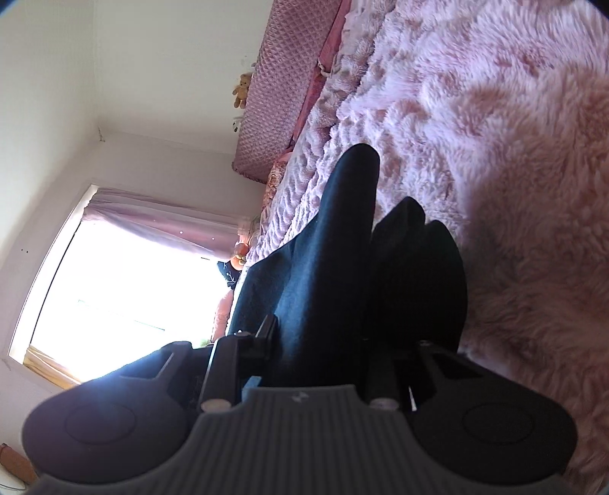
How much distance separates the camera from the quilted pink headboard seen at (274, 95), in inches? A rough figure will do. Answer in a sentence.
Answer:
The estimated depth of the quilted pink headboard seen at (274, 95) from the camera is 70 inches.
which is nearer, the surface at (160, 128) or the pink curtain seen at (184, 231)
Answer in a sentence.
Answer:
In the depth comparison of the surface at (160, 128) and the pink curtain seen at (184, 231), the closer one is the pink curtain seen at (184, 231).
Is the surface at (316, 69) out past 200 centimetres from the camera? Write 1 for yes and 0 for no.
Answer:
0
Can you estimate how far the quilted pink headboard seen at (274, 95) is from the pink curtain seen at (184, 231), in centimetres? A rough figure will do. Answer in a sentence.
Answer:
The pink curtain seen at (184, 231) and the quilted pink headboard seen at (274, 95) are 117 centimetres apart.
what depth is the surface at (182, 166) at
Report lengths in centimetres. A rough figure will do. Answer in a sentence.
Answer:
Relative to the camera, the surface at (182, 166) sits at a depth of 233 centimetres.
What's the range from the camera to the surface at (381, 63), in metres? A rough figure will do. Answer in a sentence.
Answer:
The camera sees the surface at (381, 63) at a depth of 0.48 metres.
